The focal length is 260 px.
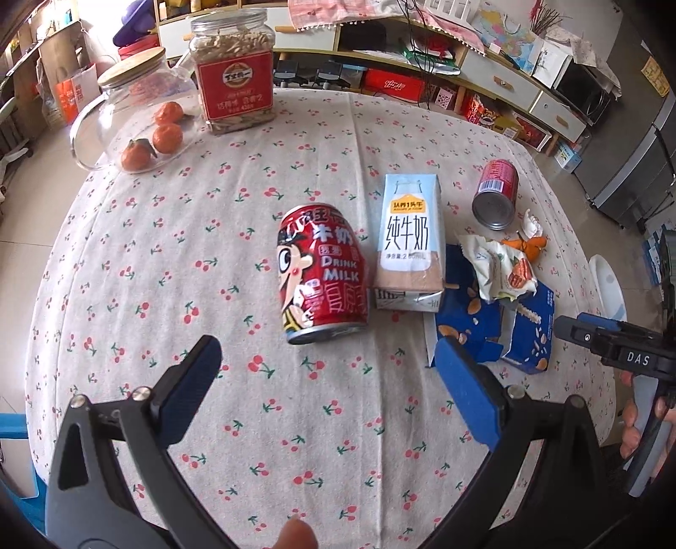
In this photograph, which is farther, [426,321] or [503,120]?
[503,120]

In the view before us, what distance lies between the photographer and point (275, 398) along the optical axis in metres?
0.154

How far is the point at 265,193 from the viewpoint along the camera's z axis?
231 mm

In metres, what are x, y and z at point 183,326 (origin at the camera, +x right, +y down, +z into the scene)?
(-0.105, 0.045, 0.167)

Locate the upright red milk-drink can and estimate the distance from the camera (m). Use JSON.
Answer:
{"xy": [323, 270], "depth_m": 0.146}

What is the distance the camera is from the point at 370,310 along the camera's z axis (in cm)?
18.9

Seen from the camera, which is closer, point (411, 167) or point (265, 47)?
point (265, 47)

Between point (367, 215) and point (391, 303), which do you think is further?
point (367, 215)

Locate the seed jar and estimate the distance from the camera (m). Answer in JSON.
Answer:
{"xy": [233, 72], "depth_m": 0.204}

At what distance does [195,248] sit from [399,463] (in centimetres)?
22.9

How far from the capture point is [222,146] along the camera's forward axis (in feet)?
0.844

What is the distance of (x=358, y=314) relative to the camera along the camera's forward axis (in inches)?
5.59

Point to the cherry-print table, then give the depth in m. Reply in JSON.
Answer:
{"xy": [169, 237], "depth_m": 0.199}

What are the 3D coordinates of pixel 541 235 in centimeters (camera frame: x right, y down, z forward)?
(27.1, -3.8, 24.5)

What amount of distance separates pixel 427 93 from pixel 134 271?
4.473ft

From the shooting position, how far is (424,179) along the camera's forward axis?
205 mm

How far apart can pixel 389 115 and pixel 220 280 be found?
12.65 inches

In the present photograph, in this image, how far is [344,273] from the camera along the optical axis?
0.489 feet

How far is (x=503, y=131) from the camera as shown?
954 millimetres

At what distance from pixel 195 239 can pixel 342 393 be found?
16.9cm
